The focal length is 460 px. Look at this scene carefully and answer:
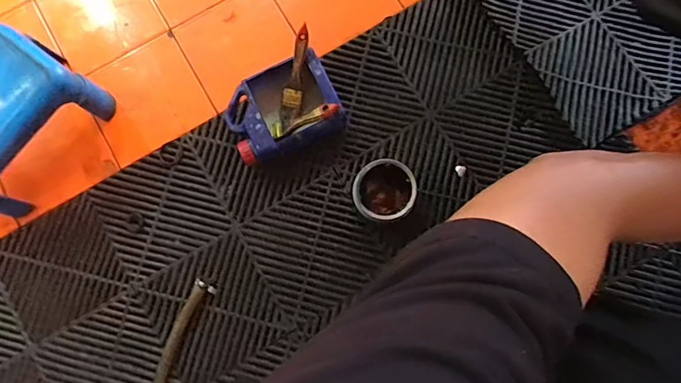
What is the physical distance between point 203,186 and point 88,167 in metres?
0.218

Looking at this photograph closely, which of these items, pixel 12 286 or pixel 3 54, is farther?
pixel 12 286

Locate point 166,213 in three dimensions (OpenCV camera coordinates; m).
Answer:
(-0.312, 0.040, 0.819)

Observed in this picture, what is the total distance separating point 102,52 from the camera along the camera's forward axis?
0.890 m

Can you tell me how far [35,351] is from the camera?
78.6cm

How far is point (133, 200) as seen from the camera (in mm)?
822

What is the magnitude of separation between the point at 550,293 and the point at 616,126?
29.33 inches

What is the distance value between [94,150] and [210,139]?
215mm

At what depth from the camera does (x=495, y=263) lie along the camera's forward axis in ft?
0.688

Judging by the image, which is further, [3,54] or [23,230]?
[23,230]

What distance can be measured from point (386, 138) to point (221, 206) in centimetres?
32.1

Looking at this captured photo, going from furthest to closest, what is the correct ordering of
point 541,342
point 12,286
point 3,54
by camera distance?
1. point 12,286
2. point 3,54
3. point 541,342

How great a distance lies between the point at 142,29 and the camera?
2.945 ft

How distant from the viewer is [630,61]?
845 mm

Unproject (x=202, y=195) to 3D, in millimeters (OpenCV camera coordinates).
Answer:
(-249, 7, 824)

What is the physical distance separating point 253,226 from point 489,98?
49.4 cm

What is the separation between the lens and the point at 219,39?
874 mm

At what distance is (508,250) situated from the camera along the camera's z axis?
221 mm

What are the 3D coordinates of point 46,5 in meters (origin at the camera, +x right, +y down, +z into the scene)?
(-0.584, -0.370, 0.908)

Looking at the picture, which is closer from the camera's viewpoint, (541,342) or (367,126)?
(541,342)

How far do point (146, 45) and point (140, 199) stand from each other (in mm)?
308

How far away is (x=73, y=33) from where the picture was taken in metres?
0.895

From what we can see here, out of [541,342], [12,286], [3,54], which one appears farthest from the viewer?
[12,286]
